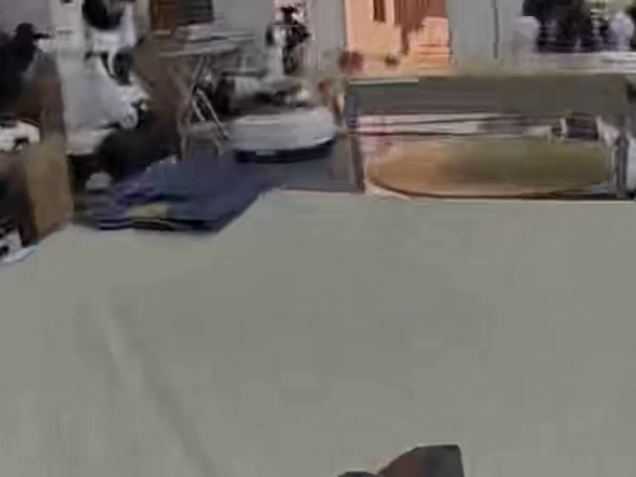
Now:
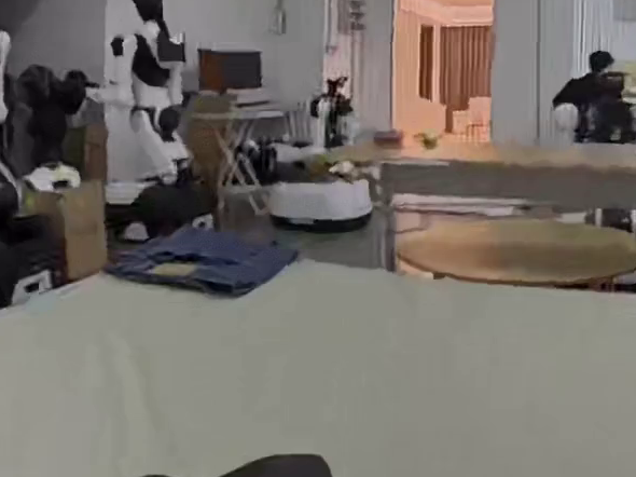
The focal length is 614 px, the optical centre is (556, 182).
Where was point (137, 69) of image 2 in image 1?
[87, 15]
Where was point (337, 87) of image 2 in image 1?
[292, 14]
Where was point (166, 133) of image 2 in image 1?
[122, 77]
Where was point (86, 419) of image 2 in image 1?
[75, 380]
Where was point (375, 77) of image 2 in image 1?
[328, 2]
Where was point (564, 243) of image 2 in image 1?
[533, 155]
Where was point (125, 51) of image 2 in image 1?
out of view
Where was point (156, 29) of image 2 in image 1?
out of view
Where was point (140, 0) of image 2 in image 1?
out of view
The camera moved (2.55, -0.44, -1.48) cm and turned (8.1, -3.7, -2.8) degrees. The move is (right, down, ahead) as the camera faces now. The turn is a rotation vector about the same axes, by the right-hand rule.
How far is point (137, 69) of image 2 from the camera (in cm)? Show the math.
Same point in image 1: (87, 15)
Lens distortion: too large to triangulate
Estimated depth ≈ 302.2 cm
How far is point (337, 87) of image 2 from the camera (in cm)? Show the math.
Same point in image 1: (292, 14)
Lens distortion: too large to triangulate
Estimated depth ≈ 377.2 cm
